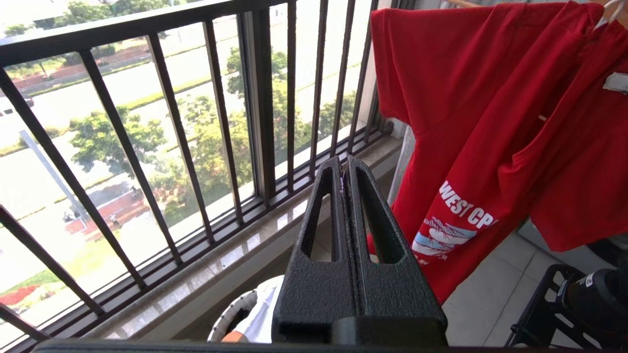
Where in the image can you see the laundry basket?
(230, 314)

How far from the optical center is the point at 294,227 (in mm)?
1468
